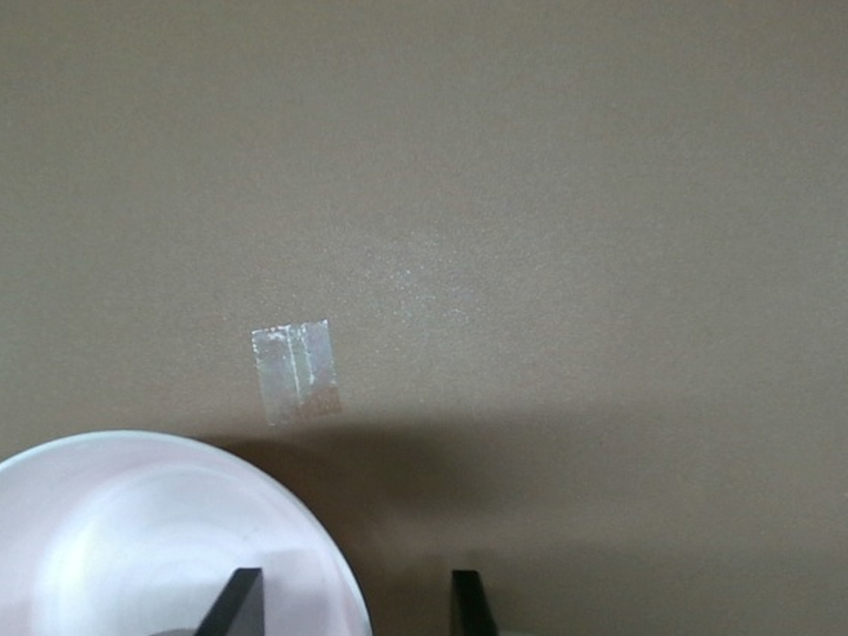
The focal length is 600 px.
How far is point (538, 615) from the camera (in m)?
0.18
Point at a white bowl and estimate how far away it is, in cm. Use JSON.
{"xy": [100, 541], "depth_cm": 18.2}
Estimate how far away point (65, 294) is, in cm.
18.5
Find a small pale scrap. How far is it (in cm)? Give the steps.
Location: (294, 357)
Edge pixels: (288, 324), (304, 418)
Span in pixels = sqrt((304 - 288)**2 + (418 - 324)**2) = 95 px
Real span ~ 3.0 cm
Distance = focal length * real span / span in pixels = 600 * 3.0 / 95 = 18.9 cm
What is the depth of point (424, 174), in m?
0.19
